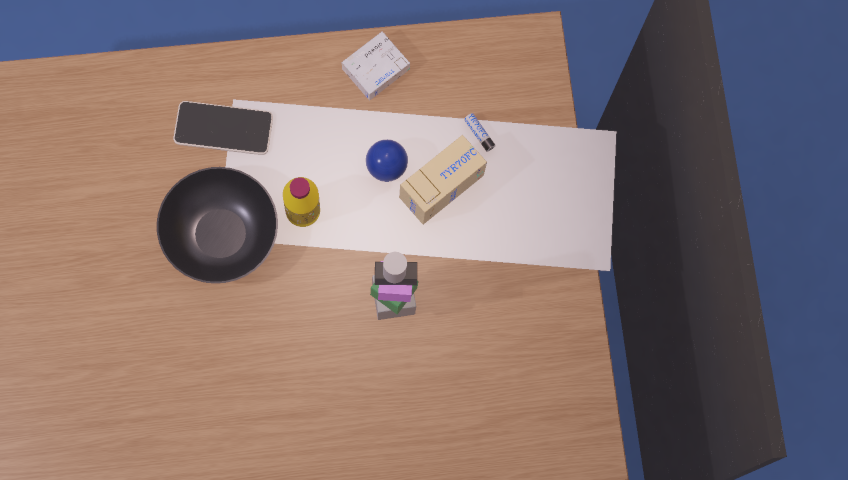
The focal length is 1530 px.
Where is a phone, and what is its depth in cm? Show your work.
Location: (223, 128)
Edges: (176, 122), (270, 133)
Size in the image = sqrt((270 - 176)**2 + (133 - 122)**2) = 95 px
True size ~ 15.0 cm
Depth = focal length * true size / size in the image = 1530 * 15.0 / 95 = 241.6 cm
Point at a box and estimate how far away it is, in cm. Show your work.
Location: (442, 179)
Edges: (408, 207), (477, 151)
Size in the image = sqrt((477 - 408)**2 + (207 - 151)**2) = 89 px
True size ~ 13.8 cm
Depth = focal length * true size / size in the image = 1530 * 13.8 / 89 = 237.2 cm
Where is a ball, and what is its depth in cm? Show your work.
Location: (386, 160)
Edges: (387, 139), (387, 181)
Size in the image = 181 - 139 = 42 px
True size ~ 6.5 cm
Depth = focal length * true size / size in the image = 1530 * 6.5 / 42 = 236.8 cm
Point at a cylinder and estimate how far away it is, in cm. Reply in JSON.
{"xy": [394, 267], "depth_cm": 215.1}
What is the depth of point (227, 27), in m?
3.262
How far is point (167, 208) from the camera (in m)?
2.371
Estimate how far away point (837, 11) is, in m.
3.326
